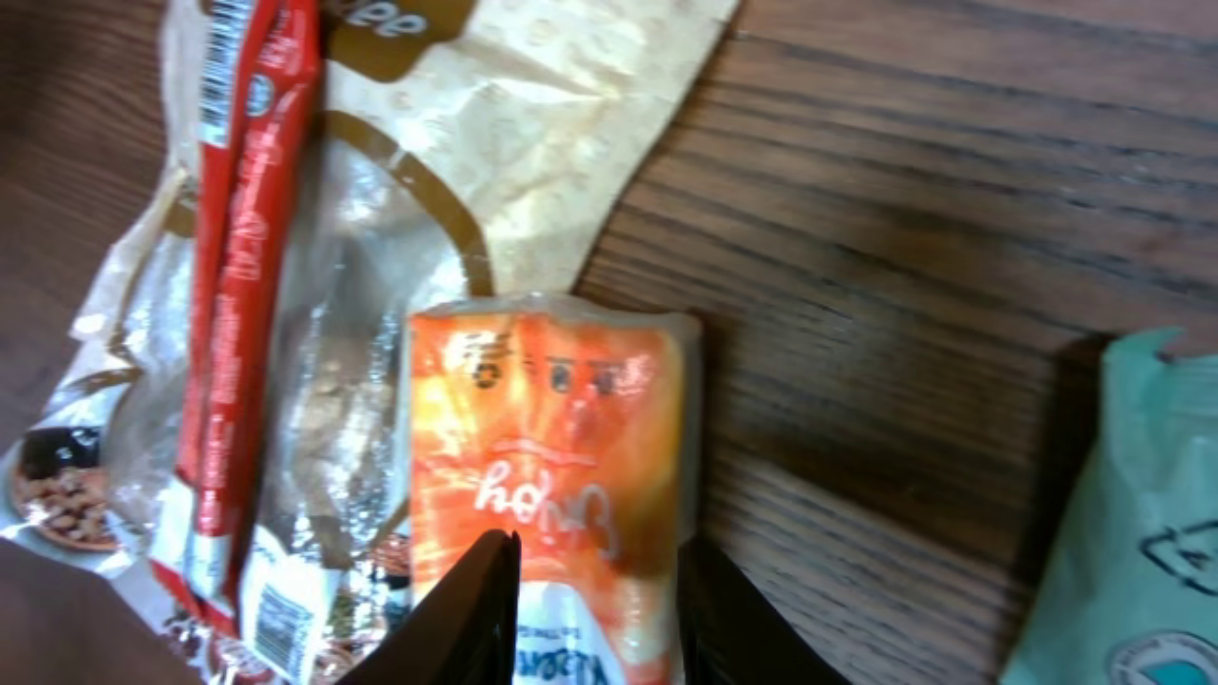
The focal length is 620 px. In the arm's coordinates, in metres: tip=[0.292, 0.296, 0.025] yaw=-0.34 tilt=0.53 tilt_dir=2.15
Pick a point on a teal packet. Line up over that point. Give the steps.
Teal packet: at (1123, 621)
Where the gripper would land: (618, 549)
Gap right in the image ≈ 0.067 m
Gap up in the image ≈ 0.002 m
Image right, in the arm's axes = (cos(yaw), sin(yaw)) = (cos(-0.34), sin(-0.34)) = (0.943, -0.333)
Image up, in the arm's axes = (-sin(yaw), cos(yaw)) = (0.333, 0.943)
Move = gap right · image right + gap up · image up = 0.067 · (0.943, -0.333) + 0.002 · (0.333, 0.943) = (0.064, -0.020) m
Target = tip + move = (0.292, 0.296) + (0.064, -0.020) = (0.356, 0.276) m
Distance to move = √(0.064² + (-0.020)²) = 0.067 m
Lined up already (within 0.02 m)? 0.067 ≥ 0.02, so no
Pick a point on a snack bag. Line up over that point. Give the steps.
Snack bag: at (556, 379)
Where the gripper would land: (618, 549)
Gap right in the image ≈ -0.012 m
Gap up in the image ≈ 0.027 m
Image right, in the arm's axes = (cos(yaw), sin(yaw)) = (cos(-0.34), sin(-0.34)) = (0.943, -0.333)
Image up, in the arm's axes = (-sin(yaw), cos(yaw)) = (0.333, 0.943)
Move = gap right · image right + gap up · image up = -0.012 · (0.943, -0.333) + 0.027 · (0.333, 0.943) = (-0.002, 0.029) m
Target = tip + move = (0.292, 0.296) + (-0.002, 0.029) = (0.290, 0.325) m
Distance to move = √((-0.002)² + 0.029²) = 0.029 m
Lined up already (within 0.02 m)? 0.029 ≥ 0.02, so no
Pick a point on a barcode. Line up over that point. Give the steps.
Barcode: at (286, 619)
Where the gripper would land: (618, 549)
Gap right in the image ≈ -0.085 m
Gap up in the image ≈ -0.036 m
Image right, in the arm's axes = (cos(yaw), sin(yaw)) = (cos(-0.34), sin(-0.34)) = (0.943, -0.333)
Image up, in the arm's axes = (-sin(yaw), cos(yaw)) = (0.333, 0.943)
Move = gap right · image right + gap up · image up = -0.085 · (0.943, -0.333) + (-0.036) · (0.333, 0.943) = (-0.092, -0.006) m
Target = tip + move = (0.292, 0.296) + (-0.092, -0.006) = (0.200, 0.290) m
Distance to move = √((-0.092)² + (-0.006)²) = 0.092 m
Lined up already (within 0.02 m)? 0.092 ≥ 0.02, so no
